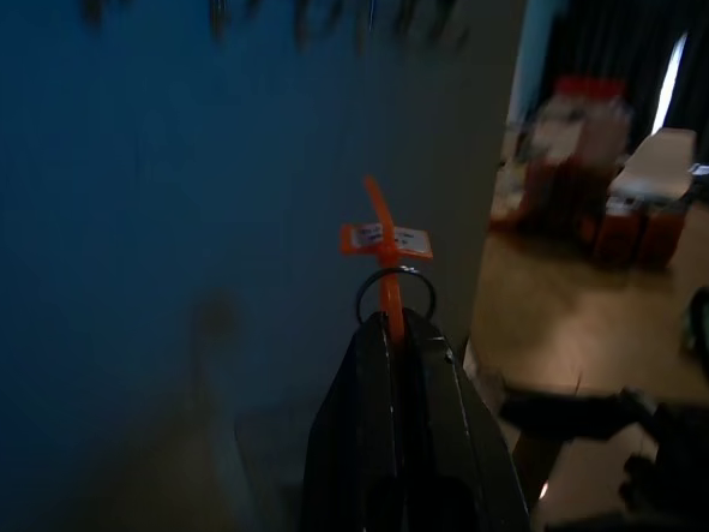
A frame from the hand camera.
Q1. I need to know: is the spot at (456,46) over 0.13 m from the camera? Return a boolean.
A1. true

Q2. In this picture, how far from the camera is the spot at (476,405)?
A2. 7.4 cm

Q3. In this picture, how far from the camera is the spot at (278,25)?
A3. 21.7 cm

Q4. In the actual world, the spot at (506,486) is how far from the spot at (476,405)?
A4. 1.3 cm

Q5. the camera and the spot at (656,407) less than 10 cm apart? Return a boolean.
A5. false

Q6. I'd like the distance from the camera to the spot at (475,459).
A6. 6.6 cm

